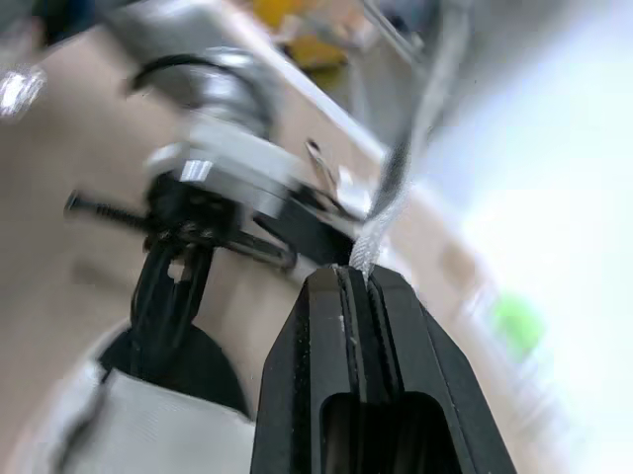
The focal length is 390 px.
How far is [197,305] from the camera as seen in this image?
216 mm

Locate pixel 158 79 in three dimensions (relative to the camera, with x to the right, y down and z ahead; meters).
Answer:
(-0.096, -0.097, 0.233)

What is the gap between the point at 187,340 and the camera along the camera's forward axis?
0.679 feet

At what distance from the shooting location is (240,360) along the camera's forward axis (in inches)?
10.33

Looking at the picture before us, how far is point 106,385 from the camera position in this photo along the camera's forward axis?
165 millimetres

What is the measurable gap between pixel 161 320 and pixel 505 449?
0.18 metres

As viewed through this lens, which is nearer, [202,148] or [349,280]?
[349,280]

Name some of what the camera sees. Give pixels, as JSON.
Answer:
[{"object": "thin white strap", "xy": [380, 221]}]

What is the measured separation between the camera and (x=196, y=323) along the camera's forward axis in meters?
0.26

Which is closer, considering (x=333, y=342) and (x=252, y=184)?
(x=333, y=342)

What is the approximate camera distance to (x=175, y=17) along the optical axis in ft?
0.77

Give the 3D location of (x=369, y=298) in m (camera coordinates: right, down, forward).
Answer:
(0.010, 0.012, 0.077)

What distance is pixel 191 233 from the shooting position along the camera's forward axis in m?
0.21

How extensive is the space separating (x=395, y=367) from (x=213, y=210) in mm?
163

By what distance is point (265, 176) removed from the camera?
17.2 cm

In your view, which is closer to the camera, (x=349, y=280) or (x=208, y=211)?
(x=349, y=280)

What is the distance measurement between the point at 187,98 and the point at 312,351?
21.0 cm

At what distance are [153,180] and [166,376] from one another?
0.10m
